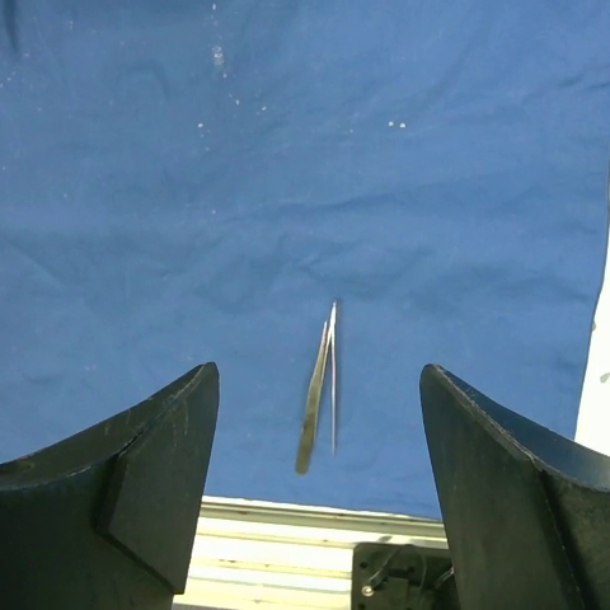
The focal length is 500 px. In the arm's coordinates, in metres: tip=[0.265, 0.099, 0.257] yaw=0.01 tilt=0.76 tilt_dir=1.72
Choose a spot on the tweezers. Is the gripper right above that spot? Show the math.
Tweezers: at (328, 336)
Going straight down, the gripper lands at: (361, 296)
Gap right in the picture ≈ -0.025 m
Gap up in the picture ≈ -0.033 m
Picture right, in the arm's axes = (cos(yaw), sin(yaw)) = (cos(0.01), sin(0.01)) = (1.000, 0.010)
Picture up, in the arm's axes = (-sin(yaw), cos(yaw)) = (-0.010, 1.000)
Move = gap right × picture right + gap up × picture up = -0.025 × (1.000, 0.010) + (-0.033) × (-0.010, 1.000) = (-0.025, -0.033) m
Goal = tip + move = (0.265, 0.099) + (-0.025, -0.033) = (0.240, 0.066) m
Distance to move = √((-0.025)² + (-0.033)²) = 0.041 m
Lined up (within 0.02 m)? 0.041 ≥ 0.02, so no
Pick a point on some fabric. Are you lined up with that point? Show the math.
Fabric: at (150, 187)
Going straight down, the gripper lands at: (361, 296)
Gap right in the picture ≈ -0.164 m
Gap up in the picture ≈ 0.084 m
Picture right, in the arm's axes = (cos(yaw), sin(yaw)) = (cos(0.01), sin(0.01)) = (1.000, 0.010)
Picture up, in the arm's axes = (-sin(yaw), cos(yaw)) = (-0.010, 1.000)
Move = gap right × picture right + gap up × picture up = -0.164 × (1.000, 0.010) + 0.084 × (-0.010, 1.000) = (-0.165, 0.082) m
Goal = tip + move = (0.265, 0.099) + (-0.165, 0.082) = (0.100, 0.181) m
Distance to move = √((-0.165)² + 0.082²) = 0.184 m
Lined up (within 0.02 m)? 0.184 ≥ 0.02, so no
